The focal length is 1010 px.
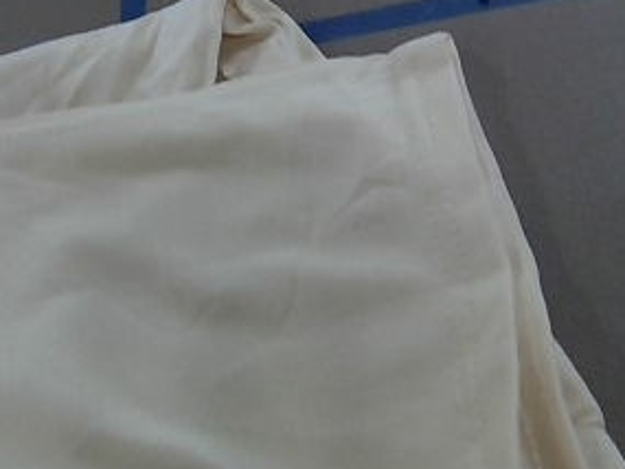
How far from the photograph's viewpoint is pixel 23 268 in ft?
1.077

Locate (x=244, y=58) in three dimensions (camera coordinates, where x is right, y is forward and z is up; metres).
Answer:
(-0.023, 0.340, 0.060)

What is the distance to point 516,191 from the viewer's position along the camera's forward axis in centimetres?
30.6

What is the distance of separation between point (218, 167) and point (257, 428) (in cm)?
8.2

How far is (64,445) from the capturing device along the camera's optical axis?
29.8cm

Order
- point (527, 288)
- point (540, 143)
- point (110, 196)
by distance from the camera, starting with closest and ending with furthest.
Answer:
point (527, 288) < point (540, 143) < point (110, 196)

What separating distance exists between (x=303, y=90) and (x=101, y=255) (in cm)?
8.1

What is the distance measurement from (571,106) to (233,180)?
10.8 cm

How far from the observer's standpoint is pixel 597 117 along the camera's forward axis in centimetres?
30.8

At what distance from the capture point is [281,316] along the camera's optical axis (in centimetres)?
29.9

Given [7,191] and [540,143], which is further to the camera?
[7,191]

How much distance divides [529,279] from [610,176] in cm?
4.6

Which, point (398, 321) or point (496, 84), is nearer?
point (398, 321)

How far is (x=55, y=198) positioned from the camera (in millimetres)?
336

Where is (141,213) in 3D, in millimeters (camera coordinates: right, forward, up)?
(-54, 323, 7)

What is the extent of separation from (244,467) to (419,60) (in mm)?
131

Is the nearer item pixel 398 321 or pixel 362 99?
pixel 398 321

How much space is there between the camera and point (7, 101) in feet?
1.175

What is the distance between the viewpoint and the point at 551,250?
296 millimetres

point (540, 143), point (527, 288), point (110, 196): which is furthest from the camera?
point (110, 196)

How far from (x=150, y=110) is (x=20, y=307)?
0.241ft

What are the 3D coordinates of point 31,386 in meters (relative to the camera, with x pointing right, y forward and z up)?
(-0.082, 0.309, -0.044)

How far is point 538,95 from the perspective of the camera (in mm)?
316
